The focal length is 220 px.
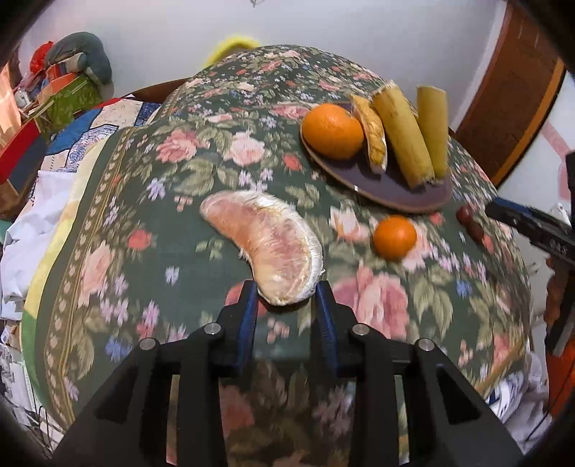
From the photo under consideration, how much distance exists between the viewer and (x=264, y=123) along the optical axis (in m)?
0.23

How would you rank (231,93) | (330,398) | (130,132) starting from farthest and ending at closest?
(231,93) → (130,132) → (330,398)

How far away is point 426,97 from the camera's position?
0.16 metres

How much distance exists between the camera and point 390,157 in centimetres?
22.6

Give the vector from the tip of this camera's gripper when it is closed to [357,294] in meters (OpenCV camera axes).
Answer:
(0.044, 0.006, 0.003)

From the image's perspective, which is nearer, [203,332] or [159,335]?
[203,332]

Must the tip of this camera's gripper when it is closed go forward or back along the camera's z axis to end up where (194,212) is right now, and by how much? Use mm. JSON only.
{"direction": "forward", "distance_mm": 22}

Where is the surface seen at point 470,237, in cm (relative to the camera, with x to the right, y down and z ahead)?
(20.0, 0.7, 18.0)

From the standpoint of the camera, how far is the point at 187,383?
0.05m

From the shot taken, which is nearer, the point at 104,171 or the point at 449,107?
the point at 104,171

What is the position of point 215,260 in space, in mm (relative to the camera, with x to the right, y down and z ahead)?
(-46, 19, 135)

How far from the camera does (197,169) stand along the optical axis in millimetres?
177

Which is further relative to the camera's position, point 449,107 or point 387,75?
point 449,107

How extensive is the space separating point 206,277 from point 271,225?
0.168 ft

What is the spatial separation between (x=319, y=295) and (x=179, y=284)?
82 mm

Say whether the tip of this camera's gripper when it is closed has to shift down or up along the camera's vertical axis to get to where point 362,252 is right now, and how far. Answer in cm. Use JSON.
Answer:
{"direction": "up", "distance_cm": 1.9}

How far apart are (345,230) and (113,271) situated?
0.582 ft

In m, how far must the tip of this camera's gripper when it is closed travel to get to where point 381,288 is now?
0.06

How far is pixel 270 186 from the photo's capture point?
0.601 ft

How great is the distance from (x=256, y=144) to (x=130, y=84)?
5.022 ft

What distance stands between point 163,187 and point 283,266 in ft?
0.39

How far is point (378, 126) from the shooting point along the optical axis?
0.18 meters

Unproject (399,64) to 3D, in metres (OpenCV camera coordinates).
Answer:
(0.837, -1.259, 1.150)

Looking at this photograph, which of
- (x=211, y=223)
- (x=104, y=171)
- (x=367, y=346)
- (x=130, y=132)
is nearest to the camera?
(x=367, y=346)

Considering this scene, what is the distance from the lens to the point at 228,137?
206 mm

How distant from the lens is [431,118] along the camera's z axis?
173mm

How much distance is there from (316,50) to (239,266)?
69.0 cm
